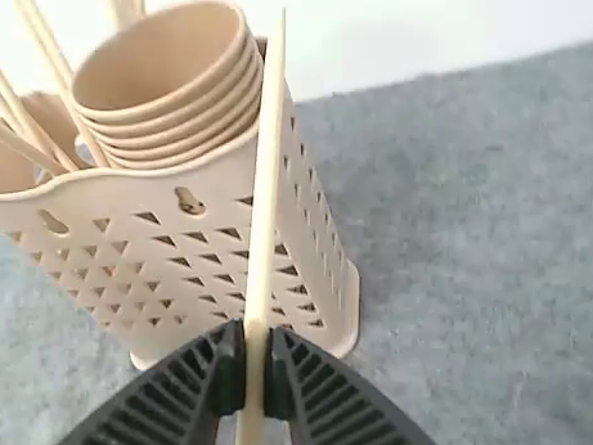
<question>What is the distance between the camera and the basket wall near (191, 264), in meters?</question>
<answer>0.283m</answer>
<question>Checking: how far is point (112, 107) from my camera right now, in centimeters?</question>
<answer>24.8cm</answer>
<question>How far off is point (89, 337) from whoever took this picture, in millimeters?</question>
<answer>381mm</answer>
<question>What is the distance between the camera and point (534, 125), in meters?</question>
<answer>0.382m</answer>
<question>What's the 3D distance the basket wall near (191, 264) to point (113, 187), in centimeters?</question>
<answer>5.9cm</answer>
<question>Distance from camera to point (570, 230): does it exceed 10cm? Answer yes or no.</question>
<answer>Yes</answer>
